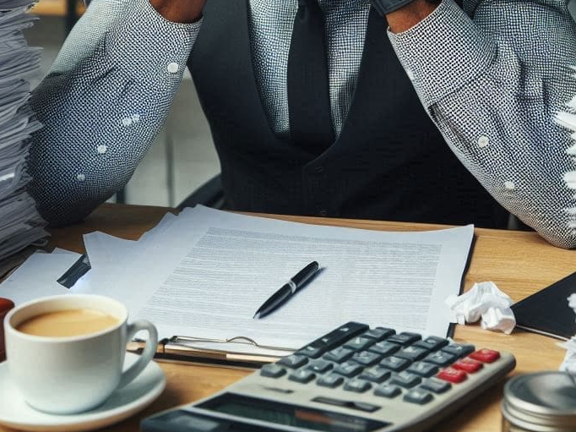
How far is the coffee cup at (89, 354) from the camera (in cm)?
68.3
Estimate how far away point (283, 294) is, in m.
0.893
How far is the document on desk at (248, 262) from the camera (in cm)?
93.5
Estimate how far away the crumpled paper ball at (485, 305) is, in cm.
84.6
